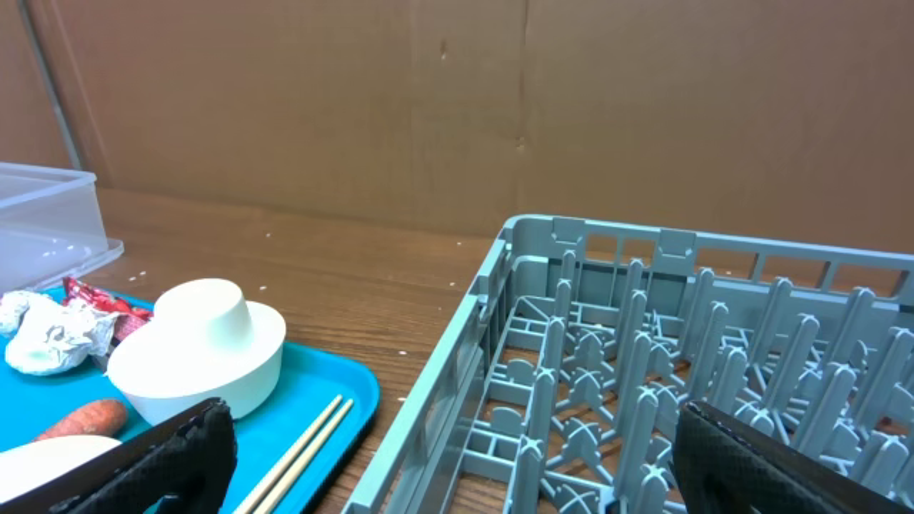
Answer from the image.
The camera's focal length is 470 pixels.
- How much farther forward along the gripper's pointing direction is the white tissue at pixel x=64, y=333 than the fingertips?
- ~9 in
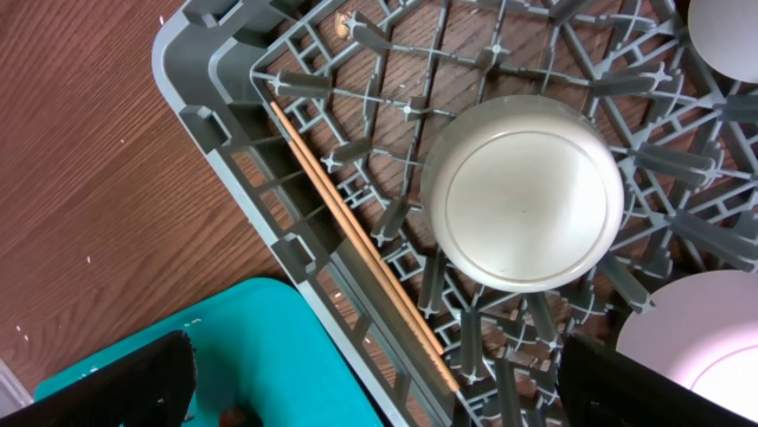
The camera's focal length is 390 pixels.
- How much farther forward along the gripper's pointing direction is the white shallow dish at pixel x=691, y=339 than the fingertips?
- ~4 in
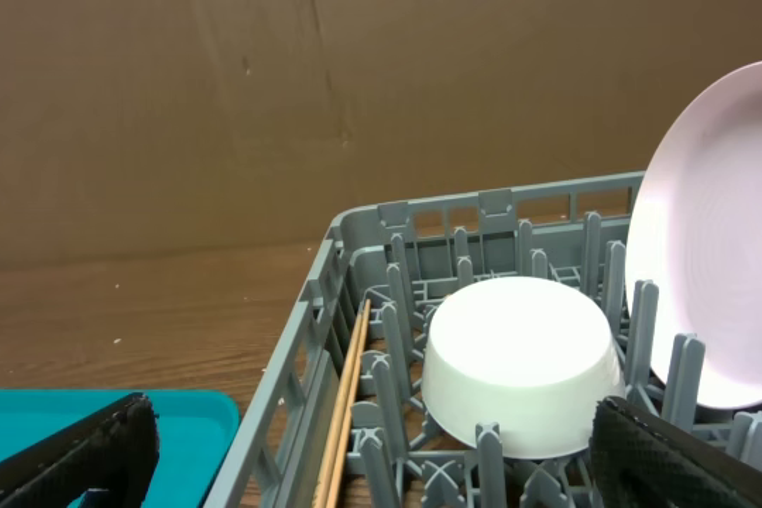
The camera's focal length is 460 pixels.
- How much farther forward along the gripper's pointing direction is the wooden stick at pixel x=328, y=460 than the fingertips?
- ~5 in
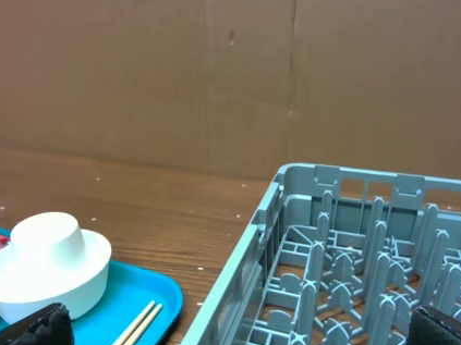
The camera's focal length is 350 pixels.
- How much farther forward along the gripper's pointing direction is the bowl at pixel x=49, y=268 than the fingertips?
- ~7 in
